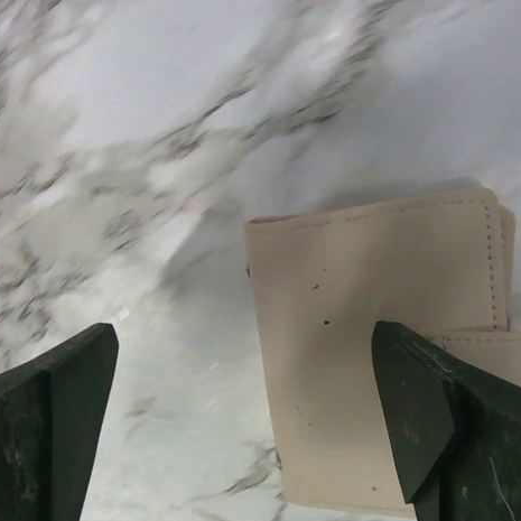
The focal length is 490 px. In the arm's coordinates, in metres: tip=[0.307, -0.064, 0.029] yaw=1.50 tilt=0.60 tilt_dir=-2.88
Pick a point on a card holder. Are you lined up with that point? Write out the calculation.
Card holder: at (349, 336)
Spot straight below the gripper: (253, 317)
Error right in the picture ≈ 0.031 m
Error up in the picture ≈ -0.003 m
Picture right, in the arm's axes = (cos(yaw), sin(yaw)) = (cos(1.50), sin(1.50)) = (0.071, 0.997)
Picture up, in the arm's axes = (-sin(yaw), cos(yaw)) = (-0.997, 0.071)
Move = error right × picture right + error up × picture up = 0.031 × (0.071, 0.997) + (-0.003) × (-0.997, 0.071) = (0.005, 0.031) m
Goal = tip + move = (0.307, -0.064) + (0.005, 0.031) = (0.312, -0.033) m
Distance to move = √(0.005² + 0.031²) = 0.031 m
Lined up (within 0.02 m)? 0.031 ≥ 0.02, so no
